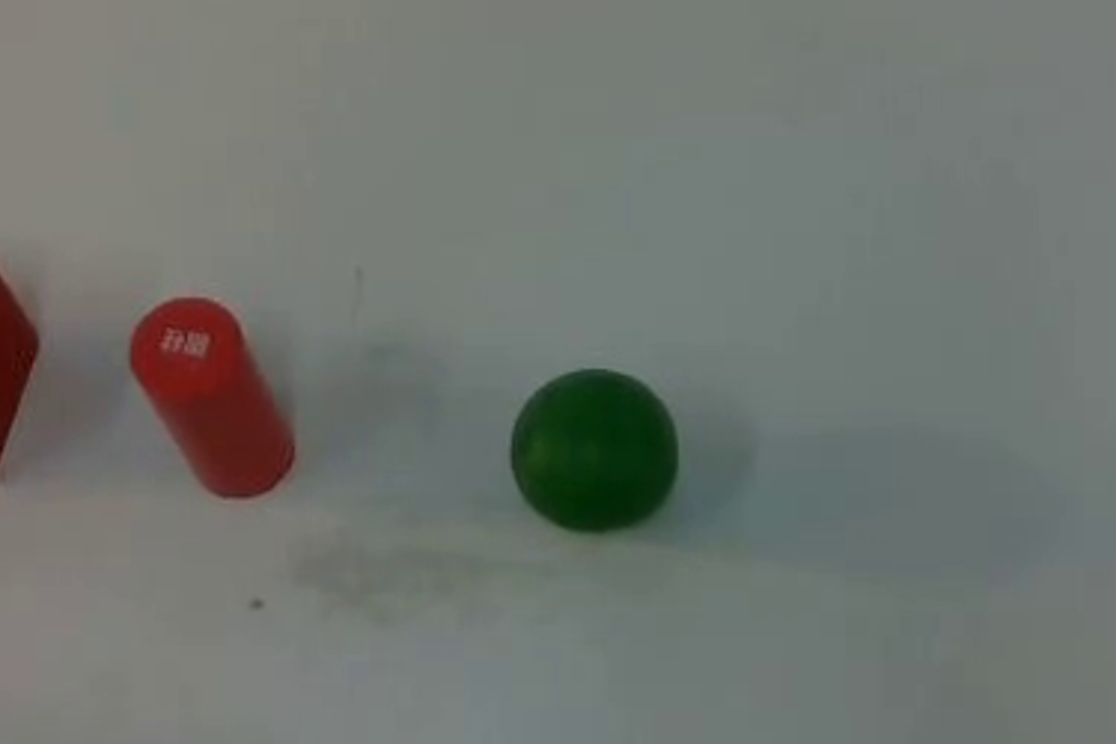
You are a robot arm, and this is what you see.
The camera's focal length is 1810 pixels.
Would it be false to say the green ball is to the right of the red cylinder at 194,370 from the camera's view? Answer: No.
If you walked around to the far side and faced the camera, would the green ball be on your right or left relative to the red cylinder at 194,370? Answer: Left.
